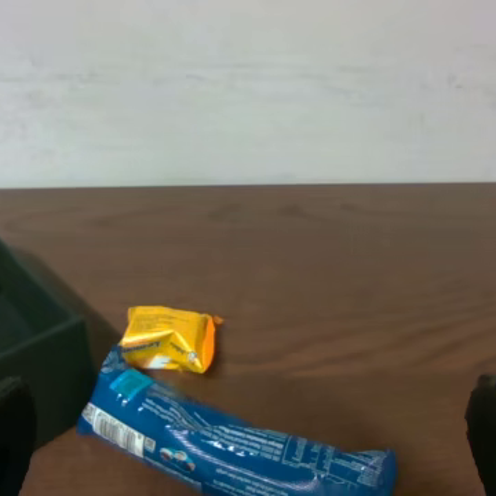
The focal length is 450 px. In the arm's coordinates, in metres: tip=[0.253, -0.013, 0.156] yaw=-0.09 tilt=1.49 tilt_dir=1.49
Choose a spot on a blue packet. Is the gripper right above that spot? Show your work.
Blue packet: pixel (232, 459)
Spot straight below the gripper: below the image
Offset right in the image ≈ -0.011 m
Offset up in the image ≈ 0.076 m
Image right, in the arm's axes = (cos(yaw), sin(yaw)) = (cos(-0.09), sin(-0.09)) = (0.996, -0.090)
Image up, in the arm's axes = (-sin(yaw), cos(yaw)) = (0.090, 0.996)
Move = offset right · image right + offset up · image up = -0.011 · (0.996, -0.090) + 0.076 · (0.090, 0.996) = (-0.004, 0.077) m
New position = tip + move = (0.253, -0.013) + (-0.004, 0.077) = (0.249, 0.064) m
Distance to move = √((-0.004)² + 0.077²) = 0.077 m
Lined up (within 0.02 m)? 0.077 ≥ 0.02, so no
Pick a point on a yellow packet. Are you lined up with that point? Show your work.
Yellow packet: pixel (167, 342)
Spot straight below the gripper: below the image
Offset right in the image ≈ -0.060 m
Offset up in the image ≈ 0.170 m
Image right, in the arm's axes = (cos(yaw), sin(yaw)) = (cos(-0.09), sin(-0.09)) = (0.996, -0.090)
Image up, in the arm's axes = (-sin(yaw), cos(yaw)) = (0.090, 0.996)
Move = offset right · image right + offset up · image up = -0.060 · (0.996, -0.090) + 0.170 · (0.090, 0.996) = (-0.044, 0.175) m
New position = tip + move = (0.253, -0.013) + (-0.044, 0.175) = (0.209, 0.162) m
Distance to move = √((-0.044)² + 0.175²) = 0.180 m
Lined up (within 0.02 m)? 0.180 ≥ 0.02, so no
